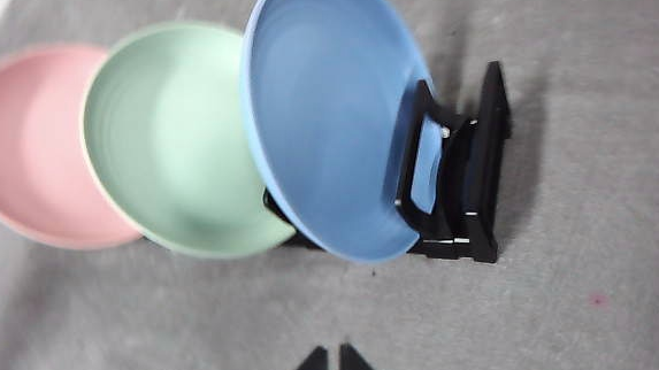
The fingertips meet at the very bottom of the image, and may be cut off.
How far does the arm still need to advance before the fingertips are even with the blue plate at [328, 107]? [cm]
26.9 cm

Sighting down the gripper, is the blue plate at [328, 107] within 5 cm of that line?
yes

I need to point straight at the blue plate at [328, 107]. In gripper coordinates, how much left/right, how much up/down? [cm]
0.2 cm left, then 2.6 cm up

